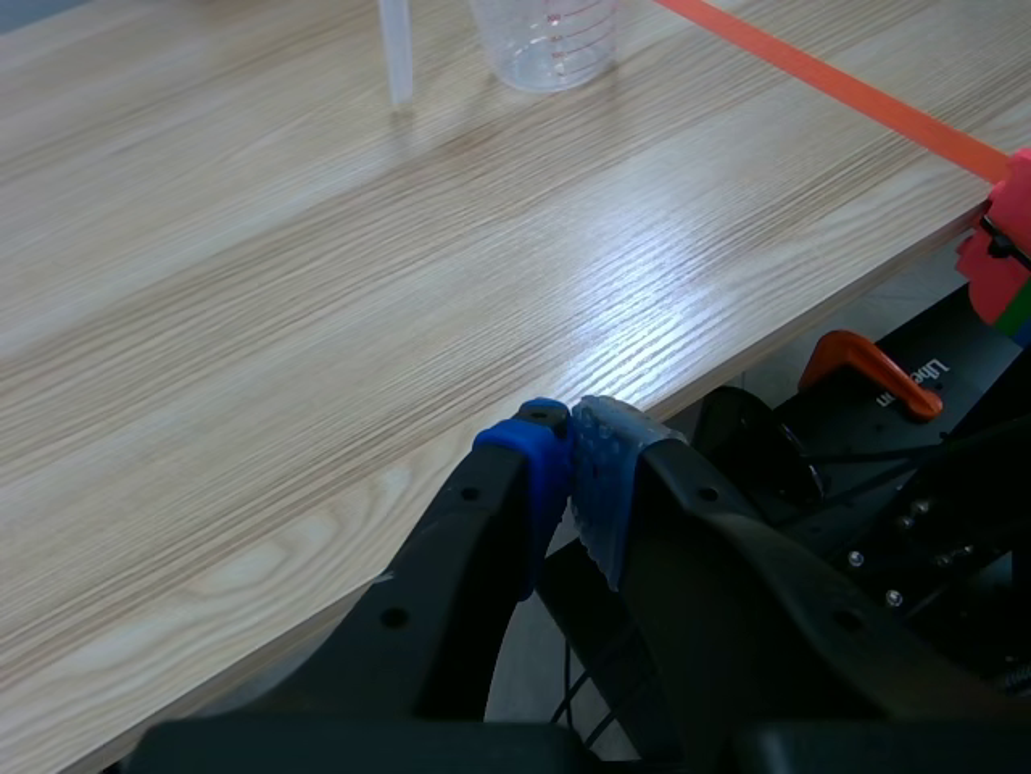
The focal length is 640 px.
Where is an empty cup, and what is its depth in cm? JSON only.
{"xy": [548, 36], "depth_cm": 32.2}
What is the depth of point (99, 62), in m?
0.47
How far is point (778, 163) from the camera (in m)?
0.30
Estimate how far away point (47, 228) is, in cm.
35.8
